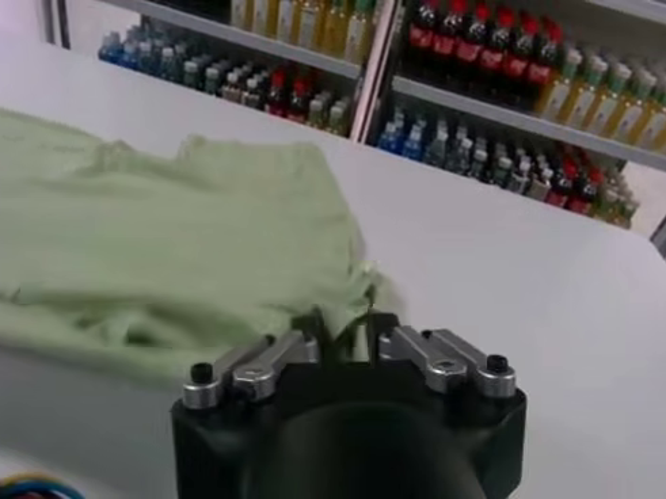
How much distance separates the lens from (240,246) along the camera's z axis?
0.379 meters

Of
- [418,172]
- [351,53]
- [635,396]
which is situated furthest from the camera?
[351,53]

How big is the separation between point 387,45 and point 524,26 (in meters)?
0.408

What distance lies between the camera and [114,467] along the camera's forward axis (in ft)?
0.822

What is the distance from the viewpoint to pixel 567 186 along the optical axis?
1365 mm

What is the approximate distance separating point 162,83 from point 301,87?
87.8cm

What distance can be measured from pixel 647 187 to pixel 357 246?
166.6cm

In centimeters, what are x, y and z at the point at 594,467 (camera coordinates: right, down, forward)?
(17.6, 14.6, 28.8)

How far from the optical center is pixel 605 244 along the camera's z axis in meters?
0.550

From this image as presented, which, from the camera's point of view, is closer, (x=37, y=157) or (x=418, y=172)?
(x=37, y=157)

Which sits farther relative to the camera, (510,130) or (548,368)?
(510,130)

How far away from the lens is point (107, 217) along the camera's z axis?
381 millimetres

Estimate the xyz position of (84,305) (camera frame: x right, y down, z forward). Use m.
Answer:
(-0.167, 0.038, 0.305)

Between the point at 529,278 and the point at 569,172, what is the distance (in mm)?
1104

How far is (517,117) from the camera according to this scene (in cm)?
129.7

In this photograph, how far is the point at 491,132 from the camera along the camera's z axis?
1563 mm

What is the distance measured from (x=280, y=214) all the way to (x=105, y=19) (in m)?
1.826

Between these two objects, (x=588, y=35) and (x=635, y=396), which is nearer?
(x=635, y=396)

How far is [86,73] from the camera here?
1.980ft

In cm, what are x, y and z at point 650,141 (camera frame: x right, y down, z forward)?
(93.8, -31.8, 126.6)

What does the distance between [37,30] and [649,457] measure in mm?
2769

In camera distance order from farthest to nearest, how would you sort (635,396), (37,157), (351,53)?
(351,53) → (37,157) → (635,396)

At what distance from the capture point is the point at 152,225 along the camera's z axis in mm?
383
